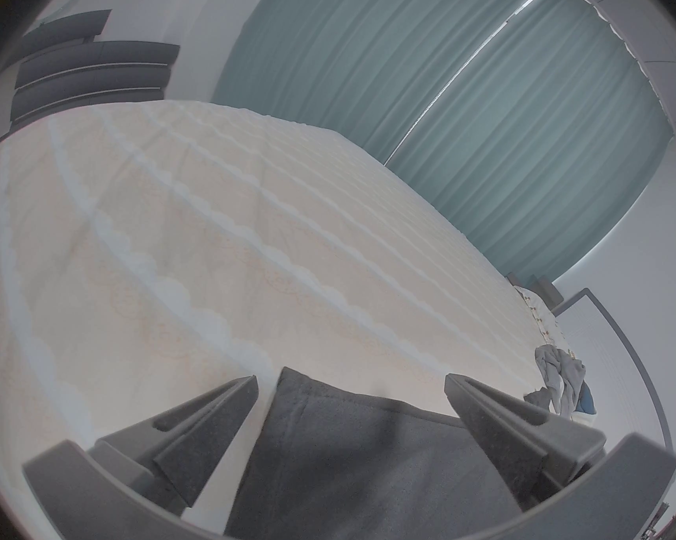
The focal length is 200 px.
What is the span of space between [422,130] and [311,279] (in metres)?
1.42

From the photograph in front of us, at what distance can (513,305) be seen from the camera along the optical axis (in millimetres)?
672

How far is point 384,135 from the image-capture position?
3.930 feet

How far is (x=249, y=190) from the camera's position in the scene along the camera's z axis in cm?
20.8

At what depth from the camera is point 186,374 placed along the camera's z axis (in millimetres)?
79

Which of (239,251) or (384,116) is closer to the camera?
(239,251)

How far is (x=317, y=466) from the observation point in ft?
0.24

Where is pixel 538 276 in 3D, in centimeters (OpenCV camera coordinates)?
(173.4, 2.8, 129.8)

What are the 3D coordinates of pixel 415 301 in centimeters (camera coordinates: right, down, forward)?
(9.4, 3.8, 23.7)

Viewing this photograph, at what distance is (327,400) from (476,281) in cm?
56.9

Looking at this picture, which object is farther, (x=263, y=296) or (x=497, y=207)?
(x=497, y=207)

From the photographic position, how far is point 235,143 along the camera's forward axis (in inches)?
10.86

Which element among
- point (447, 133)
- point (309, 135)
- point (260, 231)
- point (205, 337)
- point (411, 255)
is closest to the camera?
point (205, 337)

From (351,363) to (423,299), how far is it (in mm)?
158

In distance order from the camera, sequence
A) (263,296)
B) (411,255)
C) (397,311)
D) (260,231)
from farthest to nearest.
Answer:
(411,255), (397,311), (260,231), (263,296)

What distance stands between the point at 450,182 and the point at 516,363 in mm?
1251

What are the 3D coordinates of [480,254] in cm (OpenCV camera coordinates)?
(79.4, -9.7, 99.2)

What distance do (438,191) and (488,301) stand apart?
1.06 m

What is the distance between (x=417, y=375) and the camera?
0.16 m

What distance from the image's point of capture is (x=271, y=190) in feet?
0.76

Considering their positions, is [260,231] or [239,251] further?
[260,231]

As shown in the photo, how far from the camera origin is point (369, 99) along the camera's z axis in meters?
1.11

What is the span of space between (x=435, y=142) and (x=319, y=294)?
4.674ft
